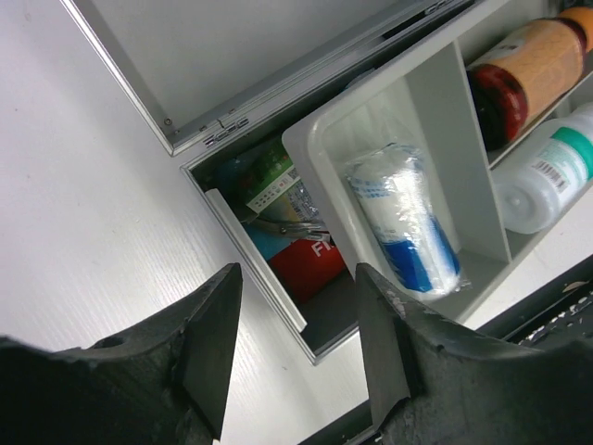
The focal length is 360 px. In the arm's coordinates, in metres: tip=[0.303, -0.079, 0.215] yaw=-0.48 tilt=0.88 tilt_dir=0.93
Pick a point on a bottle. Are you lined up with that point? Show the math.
Bottle: at (517, 79)
Spot straight below the gripper: (259, 240)
Offset right in the image ≈ 0.114 m
Offset up in the image ≈ 0.089 m
Image right, in the arm's axes = (cos(yaw), sin(yaw)) = (cos(-0.48), sin(-0.48)) = (0.887, -0.462)
Image up, in the arm's axes = (-sin(yaw), cos(yaw)) = (0.462, 0.887)
Move = offset right × image right + offset up × image up = 0.114 × (0.887, -0.462) + 0.089 × (0.462, 0.887) = (0.142, 0.026) m
Target = tip + move = (0.303, -0.079) + (0.142, 0.026) = (0.445, -0.053) m
Length of the move = √(0.142² + 0.026²) = 0.144 m
Lined up (within 0.02 m)? 0.144 ≥ 0.02, so no
